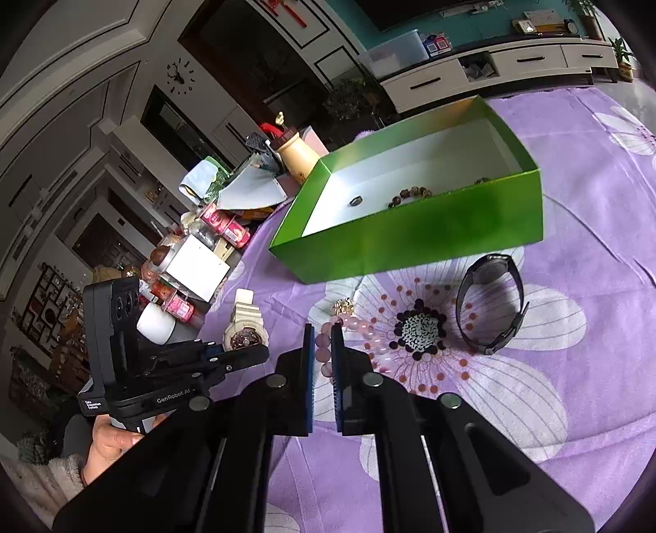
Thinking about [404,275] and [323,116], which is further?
[323,116]

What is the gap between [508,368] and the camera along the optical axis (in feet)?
0.411

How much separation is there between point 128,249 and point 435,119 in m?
6.209

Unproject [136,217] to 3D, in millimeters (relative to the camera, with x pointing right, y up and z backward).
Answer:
(-3868, 1011, -4079)

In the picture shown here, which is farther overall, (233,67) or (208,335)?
(233,67)

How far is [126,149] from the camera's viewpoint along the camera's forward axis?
8.810 feet

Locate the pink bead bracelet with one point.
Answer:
(328, 353)

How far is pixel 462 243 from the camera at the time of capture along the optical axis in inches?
7.50

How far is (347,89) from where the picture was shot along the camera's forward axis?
1.599 metres

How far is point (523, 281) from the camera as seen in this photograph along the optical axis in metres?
0.152

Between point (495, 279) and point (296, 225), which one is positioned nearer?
point (495, 279)

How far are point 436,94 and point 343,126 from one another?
73.9 cm

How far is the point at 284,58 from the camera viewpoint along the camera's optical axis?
2802 mm

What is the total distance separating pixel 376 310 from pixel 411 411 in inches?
6.77

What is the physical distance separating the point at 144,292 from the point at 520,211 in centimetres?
98.2

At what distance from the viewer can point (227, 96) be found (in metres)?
2.124

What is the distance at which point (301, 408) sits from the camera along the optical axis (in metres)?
0.069

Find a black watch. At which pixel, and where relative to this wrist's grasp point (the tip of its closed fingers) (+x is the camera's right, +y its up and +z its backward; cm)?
(492, 304), offset (12.8, 0.8, -3.2)

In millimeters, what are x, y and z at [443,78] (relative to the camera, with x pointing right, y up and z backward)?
(794, 1259, -1188)
